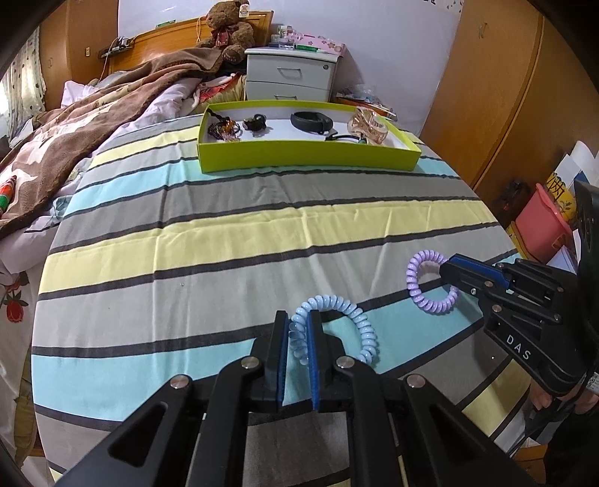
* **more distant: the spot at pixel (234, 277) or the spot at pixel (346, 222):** The spot at pixel (346, 222).
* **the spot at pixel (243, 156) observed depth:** 20.7cm.
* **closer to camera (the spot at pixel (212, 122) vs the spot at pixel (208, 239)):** The spot at pixel (208, 239).
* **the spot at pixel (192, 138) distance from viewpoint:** 25.2cm.
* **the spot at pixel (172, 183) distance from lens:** 19.7cm.
